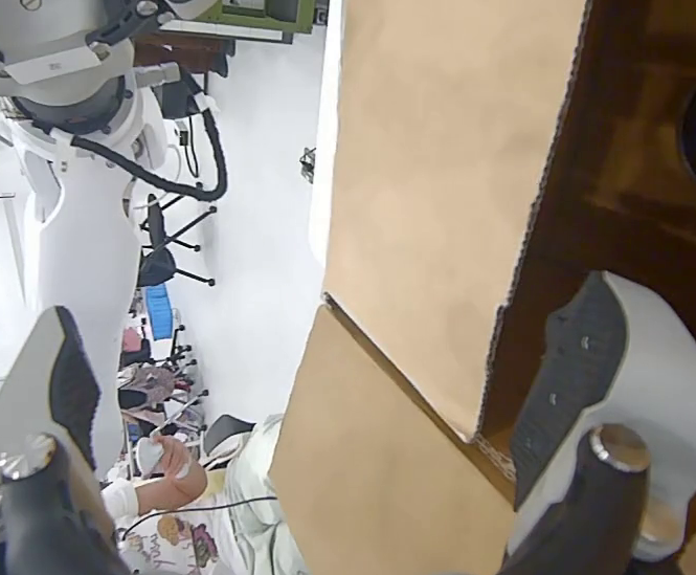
Input: How far into the scene is the surface at 273,390, counting from the camera?
(A) 2.6 m (B) 1.3 m (C) 0.3 m (D) 0.6 m
Output: A
Input: Could you estimate how far the surface at 570,383 is from the camera?
Output: 0.1 m
Input: Taking depth into account, what's the distance between the surface at 272,362 and the surface at 455,173?
(A) 2.5 m (B) 4.7 m
Output: A
Input: Find the distance between the surface at 229,114 and the surface at 264,219.
(A) 0.7 m (B) 1.1 m (C) 0.5 m (D) 1.6 m
Output: A
Input: Along the viewing direction, how far away is the surface at 264,219?
(A) 2.4 m (B) 5.3 m
Output: A
Input: Depth to the surface at 272,362, please.
(A) 10.5 m (B) 5.2 m (C) 2.6 m
Output: C
Input: nearer the camera? the surface at 229,114 or the surface at 466,343
(A) the surface at 229,114 (B) the surface at 466,343
Output: B
Input: Please give distance of the surface at 273,390 from the surface at 570,383.
(A) 2.6 m (B) 1.5 m
Output: A
